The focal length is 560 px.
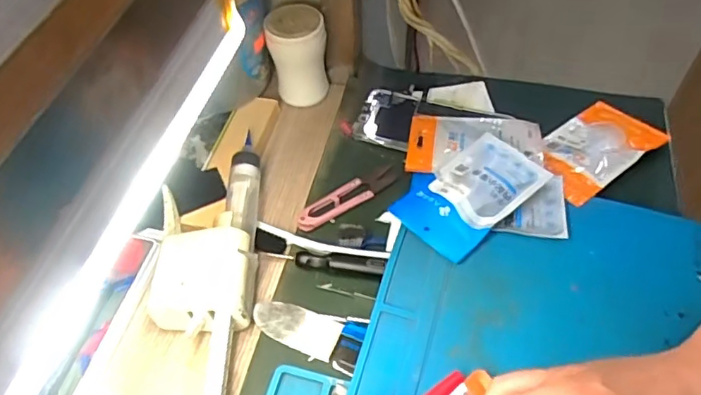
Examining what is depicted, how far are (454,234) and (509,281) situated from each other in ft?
0.17

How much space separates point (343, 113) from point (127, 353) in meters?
0.28

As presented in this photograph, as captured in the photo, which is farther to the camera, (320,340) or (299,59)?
(299,59)

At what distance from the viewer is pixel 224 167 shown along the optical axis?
1.563ft

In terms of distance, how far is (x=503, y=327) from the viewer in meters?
0.39

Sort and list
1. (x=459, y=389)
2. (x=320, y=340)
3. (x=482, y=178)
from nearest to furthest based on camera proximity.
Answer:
(x=459, y=389), (x=320, y=340), (x=482, y=178)

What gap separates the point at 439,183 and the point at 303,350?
0.17m

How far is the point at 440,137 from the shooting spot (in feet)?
1.65

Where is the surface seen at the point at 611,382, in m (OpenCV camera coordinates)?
(0.129, 0.091, 0.273)

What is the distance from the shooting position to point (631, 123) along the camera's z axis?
50.3cm

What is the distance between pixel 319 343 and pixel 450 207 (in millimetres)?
144

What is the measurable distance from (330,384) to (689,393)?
0.686 ft

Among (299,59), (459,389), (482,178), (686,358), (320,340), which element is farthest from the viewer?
(299,59)

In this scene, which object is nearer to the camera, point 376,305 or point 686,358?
point 686,358

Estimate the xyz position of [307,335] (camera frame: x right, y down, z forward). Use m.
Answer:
(-0.031, 0.099, 0.398)

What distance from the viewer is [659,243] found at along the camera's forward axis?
43.2 cm

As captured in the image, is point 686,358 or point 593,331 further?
point 593,331

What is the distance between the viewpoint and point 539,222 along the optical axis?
0.44 m

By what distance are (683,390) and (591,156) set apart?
25.4cm

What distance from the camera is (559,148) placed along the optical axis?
49.5cm

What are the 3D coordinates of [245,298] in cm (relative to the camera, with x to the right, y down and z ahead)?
(-7.3, 7.0, 38.5)

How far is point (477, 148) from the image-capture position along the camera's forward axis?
47.7 centimetres

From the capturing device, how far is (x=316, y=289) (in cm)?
42.2
